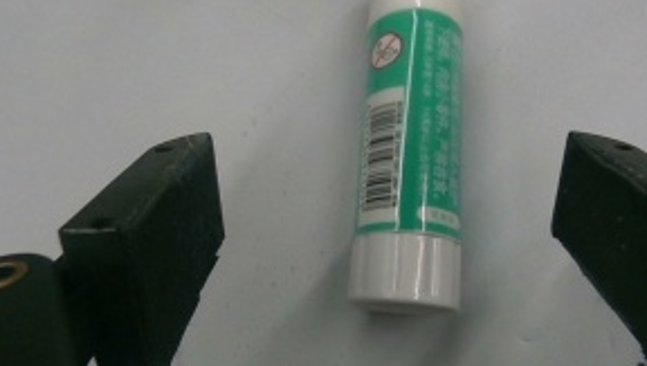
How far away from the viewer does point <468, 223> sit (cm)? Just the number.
12.3
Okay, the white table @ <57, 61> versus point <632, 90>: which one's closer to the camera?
point <632, 90>
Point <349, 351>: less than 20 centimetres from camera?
yep
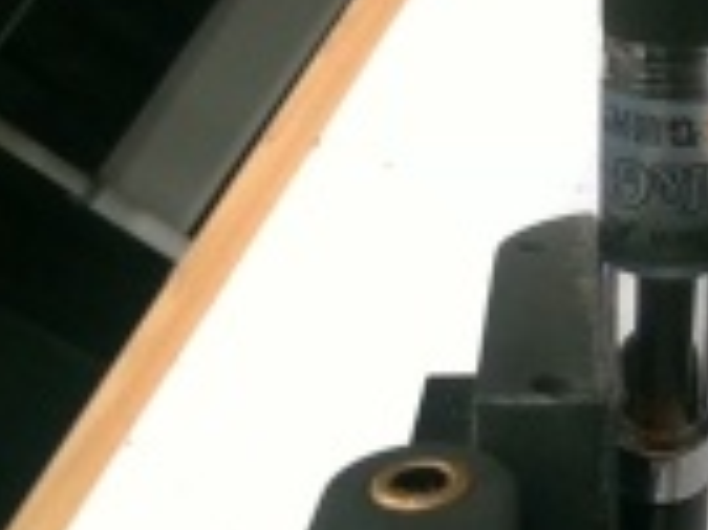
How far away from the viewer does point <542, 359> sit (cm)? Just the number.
8.4
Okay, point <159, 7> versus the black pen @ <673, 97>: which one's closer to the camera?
black pen @ <673, 97>
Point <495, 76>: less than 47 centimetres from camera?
yep
